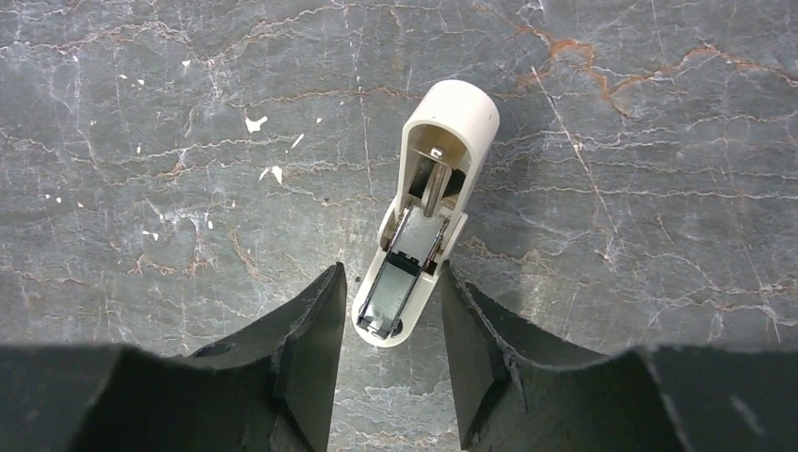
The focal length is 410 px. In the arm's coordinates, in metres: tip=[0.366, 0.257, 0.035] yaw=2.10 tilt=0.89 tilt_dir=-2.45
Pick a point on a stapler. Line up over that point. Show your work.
Stapler: pixel (450, 127)
Where the gripper would land: (393, 272)
Offset right in the image ≈ 0.024 m
Offset up in the image ≈ 0.044 m
Image right, in the arm's axes = (cos(yaw), sin(yaw)) = (cos(2.10), sin(2.10)) = (-0.505, 0.863)
Image up, in the arm's axes = (-sin(yaw), cos(yaw)) = (-0.863, -0.505)
Move = offset right × image right + offset up × image up = 0.024 × (-0.505, 0.863) + 0.044 × (-0.863, -0.505) = (-0.050, -0.002) m
Goal = tip + move = (0.366, 0.257) + (-0.050, -0.002) = (0.316, 0.255) m
Length of the move = √((-0.050)² + (-0.002)²) = 0.050 m
Lined up already (within 0.02 m)? 0.050 ≥ 0.02, so no
